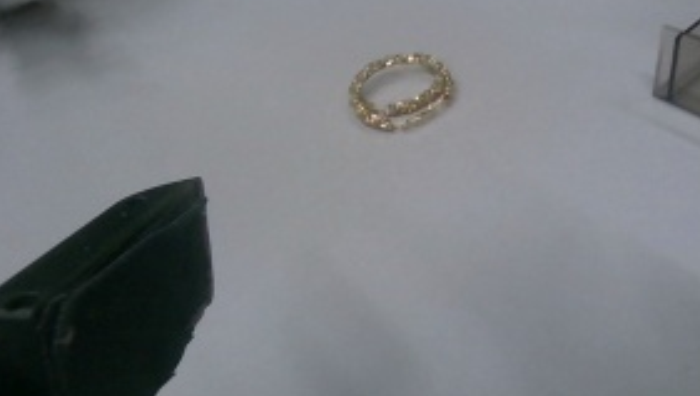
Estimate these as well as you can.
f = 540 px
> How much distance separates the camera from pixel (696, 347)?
129mm
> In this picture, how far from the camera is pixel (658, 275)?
145mm
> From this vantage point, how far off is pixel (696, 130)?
178mm
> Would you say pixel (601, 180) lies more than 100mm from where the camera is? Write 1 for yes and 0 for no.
1
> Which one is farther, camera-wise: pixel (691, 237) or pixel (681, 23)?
pixel (681, 23)
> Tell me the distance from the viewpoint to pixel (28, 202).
242mm
